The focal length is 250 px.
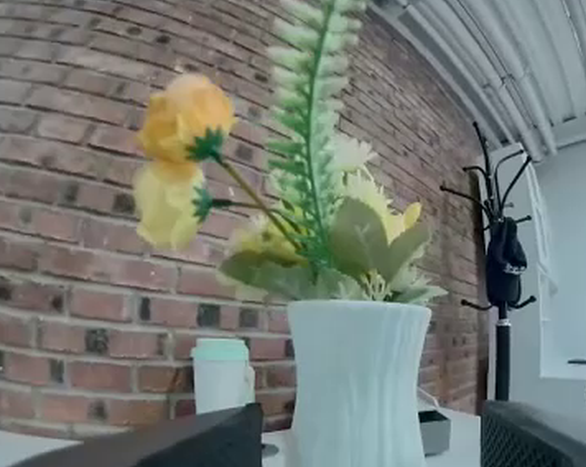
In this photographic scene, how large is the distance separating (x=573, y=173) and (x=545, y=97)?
0.743 m

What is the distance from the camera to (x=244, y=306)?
50.2cm

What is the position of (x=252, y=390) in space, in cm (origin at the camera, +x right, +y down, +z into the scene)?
(-8.5, 26.6, 39.2)

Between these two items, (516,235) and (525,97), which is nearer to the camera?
(516,235)

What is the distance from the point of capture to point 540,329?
622mm

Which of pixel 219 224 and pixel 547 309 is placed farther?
pixel 547 309

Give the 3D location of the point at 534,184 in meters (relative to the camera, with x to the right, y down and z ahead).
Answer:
(1.275, -0.358, 0.978)

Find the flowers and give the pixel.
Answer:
[292, 184]

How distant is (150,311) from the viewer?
428 mm

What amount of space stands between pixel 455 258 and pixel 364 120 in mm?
679

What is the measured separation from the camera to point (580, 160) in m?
1.319

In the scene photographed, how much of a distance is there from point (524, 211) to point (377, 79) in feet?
2.878

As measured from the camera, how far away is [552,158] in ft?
5.098

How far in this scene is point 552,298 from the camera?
119.8 centimetres

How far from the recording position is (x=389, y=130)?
35.25 inches

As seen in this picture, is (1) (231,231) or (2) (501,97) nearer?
(1) (231,231)

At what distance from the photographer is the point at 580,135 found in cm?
132.3

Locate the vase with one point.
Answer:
(354, 433)

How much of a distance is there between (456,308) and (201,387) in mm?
966
